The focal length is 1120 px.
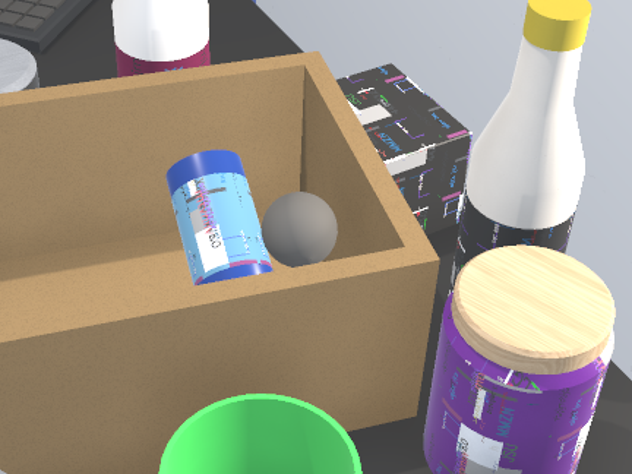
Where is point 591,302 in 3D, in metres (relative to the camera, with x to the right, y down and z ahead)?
(0.131, 0.031, 0.534)

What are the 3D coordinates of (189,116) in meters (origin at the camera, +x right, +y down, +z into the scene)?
(-0.078, -0.074, 0.684)

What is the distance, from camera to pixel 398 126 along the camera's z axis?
28.10 inches

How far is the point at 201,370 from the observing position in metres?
0.556

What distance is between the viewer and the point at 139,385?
1.801ft

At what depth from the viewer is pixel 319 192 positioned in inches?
27.64

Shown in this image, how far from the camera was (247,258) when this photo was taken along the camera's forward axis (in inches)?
24.06

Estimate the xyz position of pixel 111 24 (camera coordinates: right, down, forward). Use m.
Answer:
(-0.173, -0.180, 0.941)

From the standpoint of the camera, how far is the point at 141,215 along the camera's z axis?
72.3cm

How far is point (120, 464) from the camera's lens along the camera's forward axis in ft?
1.915

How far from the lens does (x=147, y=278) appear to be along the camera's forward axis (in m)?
0.706

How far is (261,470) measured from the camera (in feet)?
1.885
